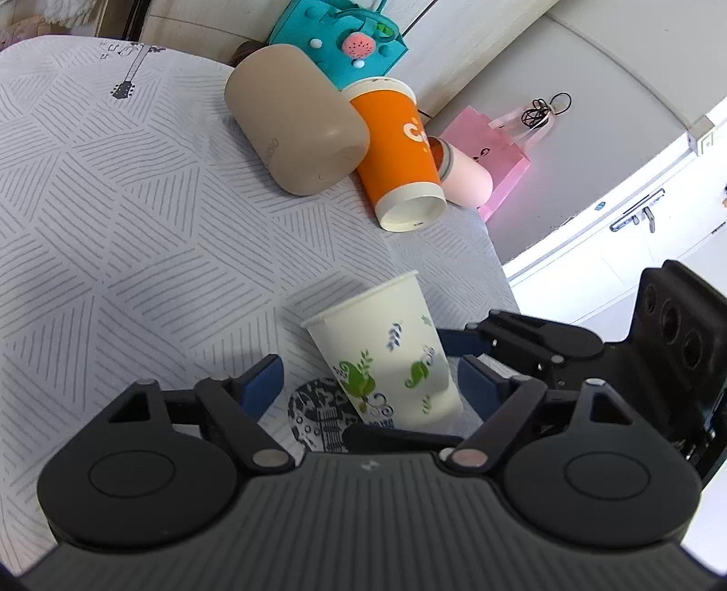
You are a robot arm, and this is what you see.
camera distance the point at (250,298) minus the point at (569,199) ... -58.8 centimetres.
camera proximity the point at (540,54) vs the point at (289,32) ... The point at (289,32).
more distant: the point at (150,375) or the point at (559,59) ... The point at (559,59).
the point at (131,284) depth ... 13.5 centimetres.
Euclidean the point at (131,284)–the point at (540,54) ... 123.6 centimetres.
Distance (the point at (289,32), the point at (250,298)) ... 69.1 centimetres.
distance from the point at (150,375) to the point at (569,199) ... 93.4 centimetres.
